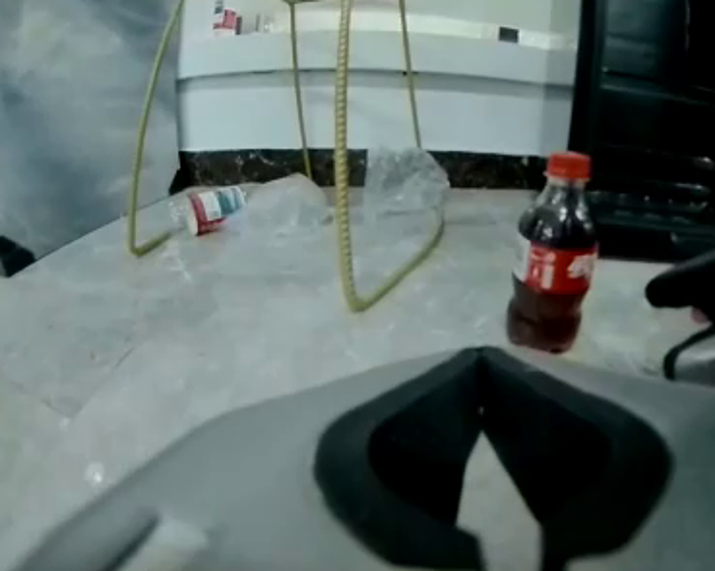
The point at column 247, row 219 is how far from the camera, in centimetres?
It's about 46.2 cm away.
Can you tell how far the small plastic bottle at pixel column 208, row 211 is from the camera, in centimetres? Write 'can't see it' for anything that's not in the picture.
Roughly 46.1 cm.
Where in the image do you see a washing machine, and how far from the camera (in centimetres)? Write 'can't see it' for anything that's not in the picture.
can't see it
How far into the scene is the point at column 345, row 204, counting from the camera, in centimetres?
About 25.3 cm from the camera.
